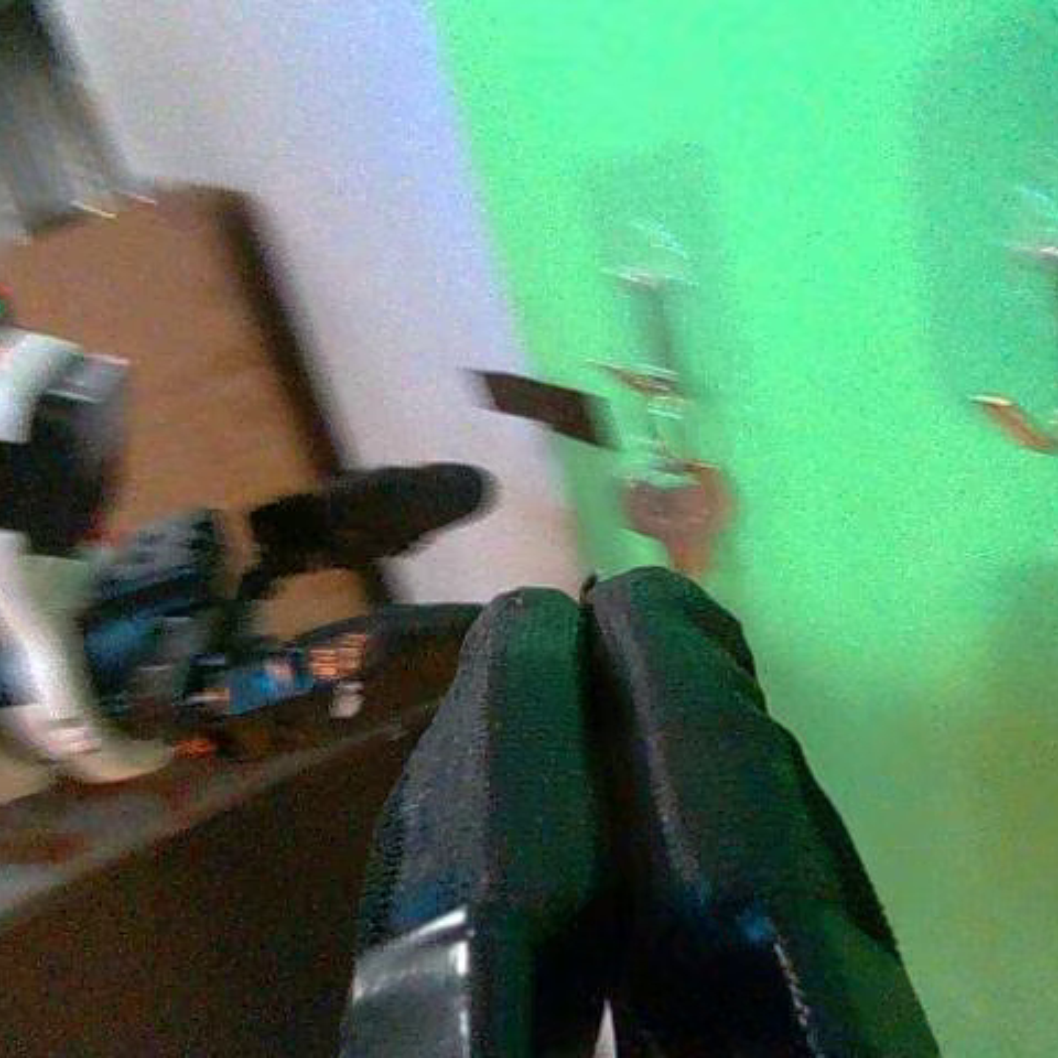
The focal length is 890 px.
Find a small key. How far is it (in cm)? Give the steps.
Pixel: (686, 516)
Endpoints: (655, 537), (719, 473)
Size in pixels = √((719 − 655)² + (537 − 473)²) = 91 px
Real size ≈ 2.1 cm
Depth = focal length × real size / size in pixels = 890 × 2.1 / 91 = 20.5 cm
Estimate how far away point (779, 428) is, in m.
0.174
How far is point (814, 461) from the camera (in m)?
0.168
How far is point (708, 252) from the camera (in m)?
0.173
